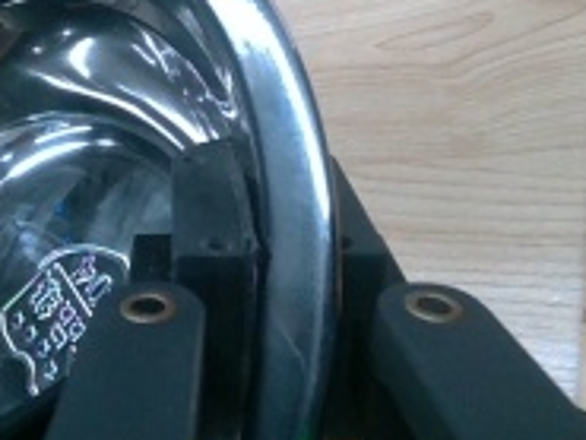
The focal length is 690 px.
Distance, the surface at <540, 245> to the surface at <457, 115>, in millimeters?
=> 47 mm
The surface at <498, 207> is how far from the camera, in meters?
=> 0.185 m
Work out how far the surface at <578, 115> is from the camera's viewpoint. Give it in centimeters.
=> 18.7 cm
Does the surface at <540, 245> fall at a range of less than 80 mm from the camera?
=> no
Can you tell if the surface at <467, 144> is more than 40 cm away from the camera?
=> no
